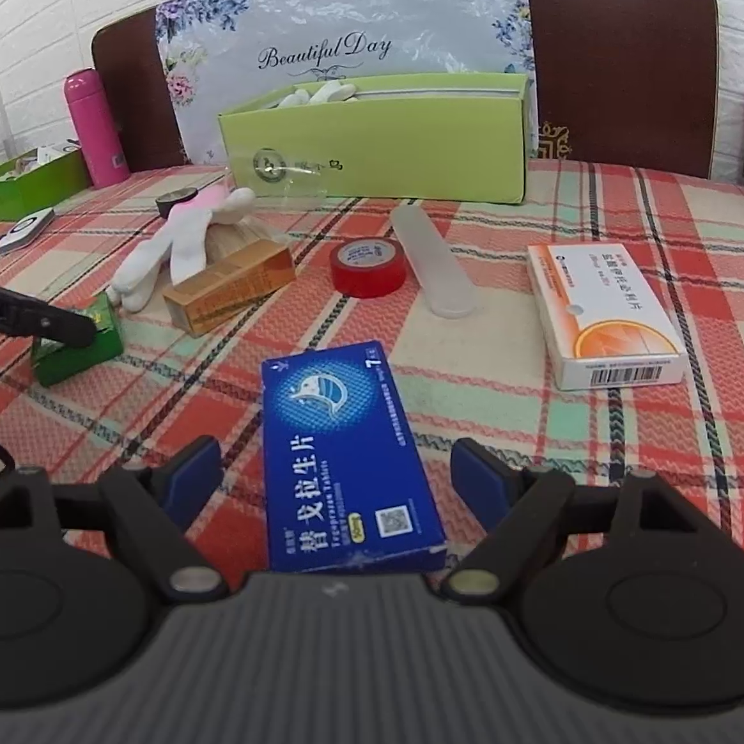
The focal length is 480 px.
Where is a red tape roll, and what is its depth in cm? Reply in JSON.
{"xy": [369, 266], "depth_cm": 27.9}
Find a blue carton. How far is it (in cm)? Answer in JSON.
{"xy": [348, 492], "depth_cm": 15.4}
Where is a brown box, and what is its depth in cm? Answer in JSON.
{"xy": [252, 272], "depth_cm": 28.9}
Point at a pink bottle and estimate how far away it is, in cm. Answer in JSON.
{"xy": [85, 94], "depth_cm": 58.7}
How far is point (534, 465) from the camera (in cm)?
17.1
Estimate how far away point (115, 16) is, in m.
0.576
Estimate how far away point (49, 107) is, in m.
0.737
